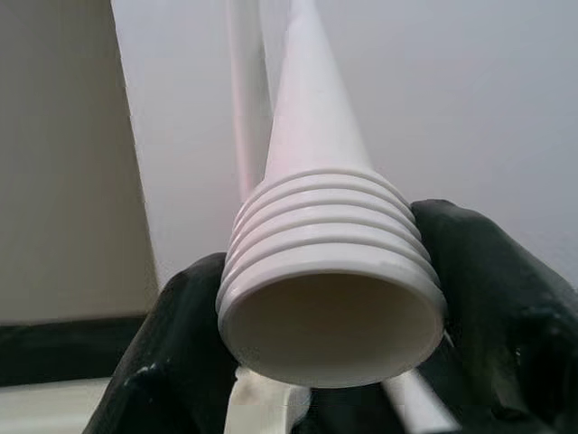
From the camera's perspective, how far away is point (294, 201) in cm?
6.9

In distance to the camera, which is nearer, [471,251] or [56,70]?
[471,251]

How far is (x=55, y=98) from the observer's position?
2.783 ft

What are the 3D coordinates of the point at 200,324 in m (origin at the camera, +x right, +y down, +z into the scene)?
(-0.016, 0.020, 0.066)

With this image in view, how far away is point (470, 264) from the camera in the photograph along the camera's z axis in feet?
0.207

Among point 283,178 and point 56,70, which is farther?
point 56,70

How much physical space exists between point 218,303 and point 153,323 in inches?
0.47

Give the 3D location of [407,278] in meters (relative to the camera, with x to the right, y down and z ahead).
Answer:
(0.021, 0.012, 0.063)

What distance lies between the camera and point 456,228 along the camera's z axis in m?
0.071

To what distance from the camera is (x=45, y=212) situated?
864 millimetres

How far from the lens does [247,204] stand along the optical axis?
3.20 inches

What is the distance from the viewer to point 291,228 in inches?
2.60

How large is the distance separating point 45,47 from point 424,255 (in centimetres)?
104.4

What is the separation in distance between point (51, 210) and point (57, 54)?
361mm

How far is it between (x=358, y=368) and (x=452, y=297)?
2.8 centimetres

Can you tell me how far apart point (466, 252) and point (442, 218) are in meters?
0.012

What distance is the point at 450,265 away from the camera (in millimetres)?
68

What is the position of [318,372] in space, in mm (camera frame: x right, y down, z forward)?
(7, 36, 82)

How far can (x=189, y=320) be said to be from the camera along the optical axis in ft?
0.214

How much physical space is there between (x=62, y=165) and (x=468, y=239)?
0.978 meters

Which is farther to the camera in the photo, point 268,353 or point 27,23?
point 27,23
